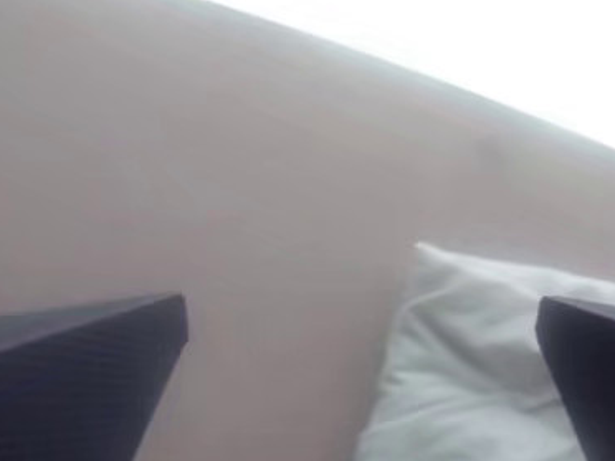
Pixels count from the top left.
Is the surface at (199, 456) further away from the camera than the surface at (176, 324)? yes
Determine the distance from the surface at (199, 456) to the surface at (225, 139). approx. 8.4 inches
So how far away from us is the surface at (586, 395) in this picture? approx. 3.4 inches
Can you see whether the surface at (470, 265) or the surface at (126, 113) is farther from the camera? the surface at (126, 113)
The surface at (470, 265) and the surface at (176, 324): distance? approx. 9.9 inches
